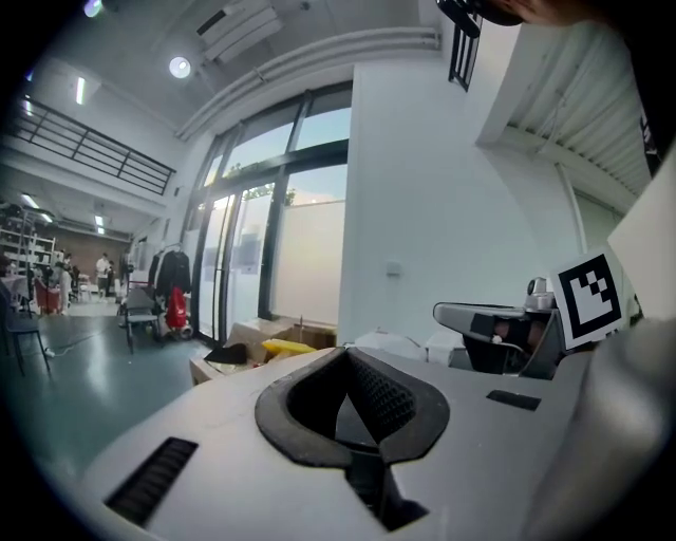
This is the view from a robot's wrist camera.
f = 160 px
Depth of the surface at (262, 336) from the viewer? No need to be exact.

43 inches

Which is nearer to the camera, would you say: the surface at (406, 279) or the surface at (195, 295)?

The surface at (406, 279)

How far does the surface at (466, 245) lie from the point of view of this shot? No need to be exact.

37 inches

